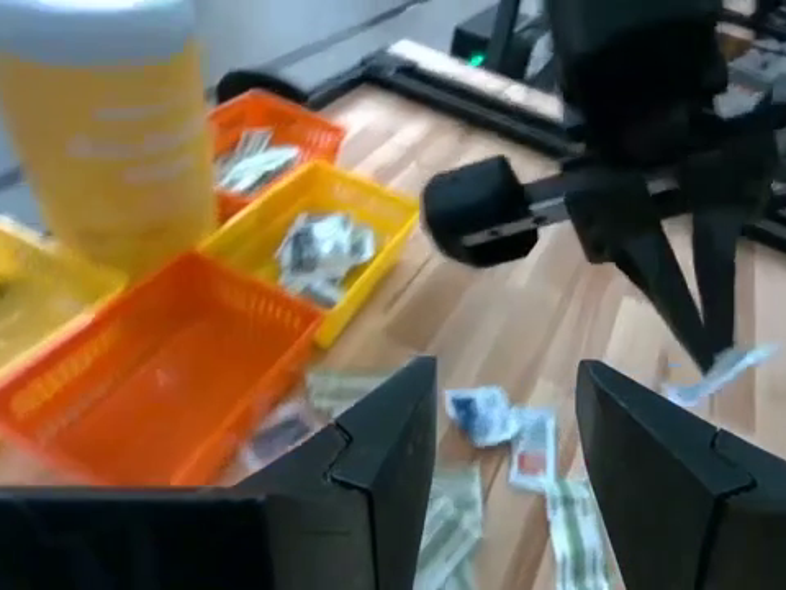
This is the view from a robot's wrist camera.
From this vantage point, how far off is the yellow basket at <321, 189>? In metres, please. 0.475
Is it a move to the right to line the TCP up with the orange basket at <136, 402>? No
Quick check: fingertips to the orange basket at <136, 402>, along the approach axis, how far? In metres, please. 0.195
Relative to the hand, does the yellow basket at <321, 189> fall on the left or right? left
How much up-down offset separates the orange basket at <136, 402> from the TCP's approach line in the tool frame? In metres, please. 0.120 down
